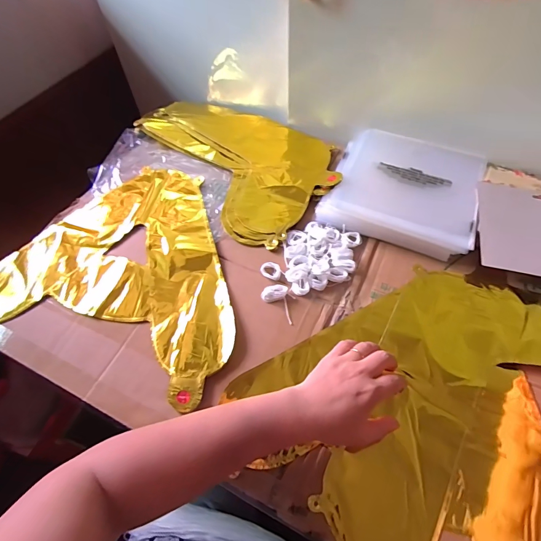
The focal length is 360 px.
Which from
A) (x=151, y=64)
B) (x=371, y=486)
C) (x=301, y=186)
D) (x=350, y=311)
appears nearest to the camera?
(x=371, y=486)

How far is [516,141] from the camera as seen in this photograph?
0.610 m

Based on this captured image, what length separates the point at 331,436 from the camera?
14.23 inches

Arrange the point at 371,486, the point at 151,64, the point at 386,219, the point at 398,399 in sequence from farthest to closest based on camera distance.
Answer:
the point at 151,64, the point at 386,219, the point at 398,399, the point at 371,486

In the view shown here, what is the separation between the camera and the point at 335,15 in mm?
544

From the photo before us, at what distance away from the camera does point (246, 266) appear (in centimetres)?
53.1

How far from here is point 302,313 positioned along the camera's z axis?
48.6cm

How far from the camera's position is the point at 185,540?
1.576 feet

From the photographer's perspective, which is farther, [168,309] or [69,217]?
[69,217]

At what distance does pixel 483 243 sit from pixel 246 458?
1.393 feet

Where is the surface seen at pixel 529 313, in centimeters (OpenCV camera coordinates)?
(34.1, 5.7, 47.0)

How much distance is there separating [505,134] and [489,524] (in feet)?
1.908

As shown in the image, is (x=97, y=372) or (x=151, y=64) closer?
(x=97, y=372)

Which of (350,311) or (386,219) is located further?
(386,219)

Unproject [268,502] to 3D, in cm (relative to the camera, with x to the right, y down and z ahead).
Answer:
(-0.2, 24.9, 38.3)

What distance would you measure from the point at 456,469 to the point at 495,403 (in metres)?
0.089

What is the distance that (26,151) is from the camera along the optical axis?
2.661ft

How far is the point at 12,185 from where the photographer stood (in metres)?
0.825

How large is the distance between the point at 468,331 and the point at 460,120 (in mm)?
391

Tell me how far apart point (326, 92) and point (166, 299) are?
0.460m

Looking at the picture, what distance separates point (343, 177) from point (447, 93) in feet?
0.791

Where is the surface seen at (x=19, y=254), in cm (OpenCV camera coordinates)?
(-40.4, -2.5, 57.3)

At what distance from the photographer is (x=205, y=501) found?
1.773 ft
